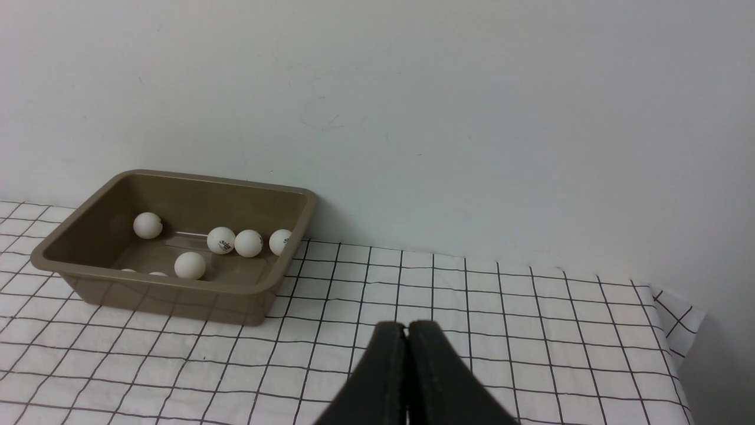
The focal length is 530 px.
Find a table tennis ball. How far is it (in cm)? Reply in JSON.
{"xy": [190, 264], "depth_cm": 72.5}
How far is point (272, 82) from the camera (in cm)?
68.7
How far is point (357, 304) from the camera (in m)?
0.717
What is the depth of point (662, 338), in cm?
68.9
